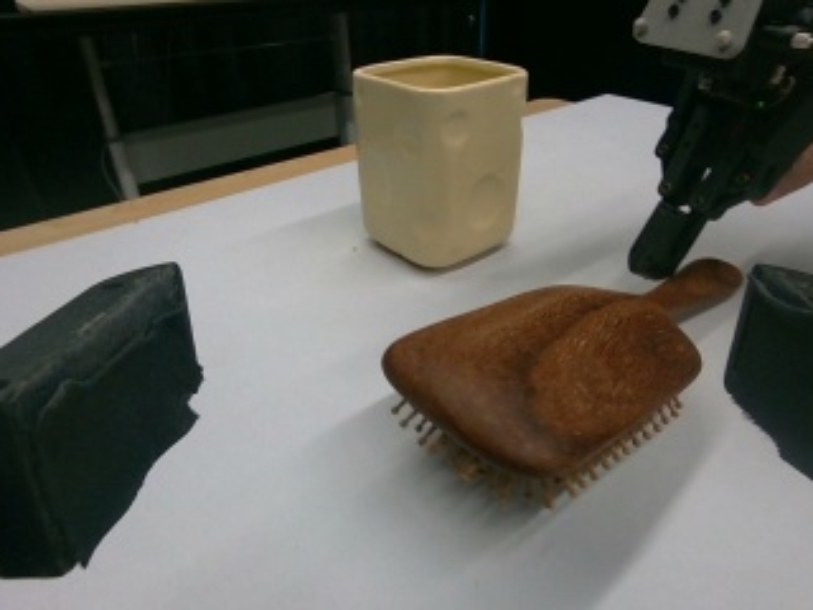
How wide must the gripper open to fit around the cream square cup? About 3.8 inches.
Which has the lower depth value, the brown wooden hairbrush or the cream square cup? It looks like the brown wooden hairbrush is nearer.
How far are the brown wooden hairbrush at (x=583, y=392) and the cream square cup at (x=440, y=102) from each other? Somewhere around 6.7 inches.
